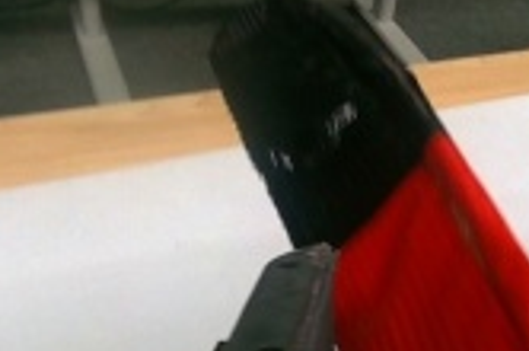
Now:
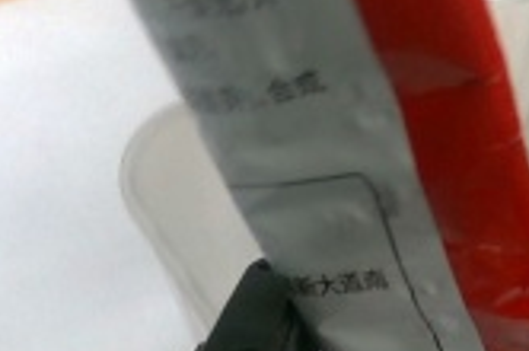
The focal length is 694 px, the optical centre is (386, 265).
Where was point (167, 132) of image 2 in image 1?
hidden
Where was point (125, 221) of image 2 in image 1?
hidden
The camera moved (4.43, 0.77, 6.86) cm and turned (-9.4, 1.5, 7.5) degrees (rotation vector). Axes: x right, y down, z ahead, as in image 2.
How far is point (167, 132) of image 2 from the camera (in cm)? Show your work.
In image 1: hidden, so can't triangulate
Depth ≈ 16.3 cm
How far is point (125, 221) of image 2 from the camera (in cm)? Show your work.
In image 1: hidden, so can't triangulate
Depth ≈ 25.6 cm
